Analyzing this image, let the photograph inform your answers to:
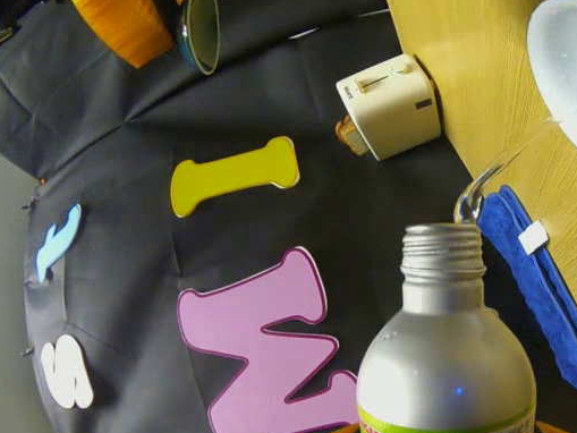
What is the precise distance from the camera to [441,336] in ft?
0.300

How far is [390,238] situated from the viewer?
2.015 ft

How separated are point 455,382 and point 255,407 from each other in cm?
56.6

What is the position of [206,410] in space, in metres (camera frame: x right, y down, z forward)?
(-0.190, 0.372, 0.580)

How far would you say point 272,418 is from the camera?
0.529m

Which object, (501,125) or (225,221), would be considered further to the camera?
(225,221)

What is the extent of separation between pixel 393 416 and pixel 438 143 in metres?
0.683

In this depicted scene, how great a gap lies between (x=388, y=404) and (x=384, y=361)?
0.048 ft

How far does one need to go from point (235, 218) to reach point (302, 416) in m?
0.430

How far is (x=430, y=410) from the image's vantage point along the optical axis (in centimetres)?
8.0

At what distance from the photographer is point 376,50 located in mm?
821

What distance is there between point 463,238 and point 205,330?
2.037 ft

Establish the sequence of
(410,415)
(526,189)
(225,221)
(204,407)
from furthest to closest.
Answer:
(225,221), (204,407), (526,189), (410,415)

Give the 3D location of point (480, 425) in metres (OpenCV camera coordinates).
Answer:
(0.046, 0.064, 0.073)

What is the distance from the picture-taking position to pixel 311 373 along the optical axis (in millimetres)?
540

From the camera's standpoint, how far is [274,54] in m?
0.909

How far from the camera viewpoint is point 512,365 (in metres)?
0.082

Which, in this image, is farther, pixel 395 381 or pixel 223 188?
pixel 223 188

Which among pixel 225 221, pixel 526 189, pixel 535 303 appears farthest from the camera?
pixel 225 221

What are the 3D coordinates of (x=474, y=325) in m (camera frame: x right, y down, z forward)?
(0.052, 0.036, 0.091)

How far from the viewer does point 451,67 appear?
0.446 m

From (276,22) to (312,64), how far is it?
176 mm

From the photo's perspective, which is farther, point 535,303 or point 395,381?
point 535,303
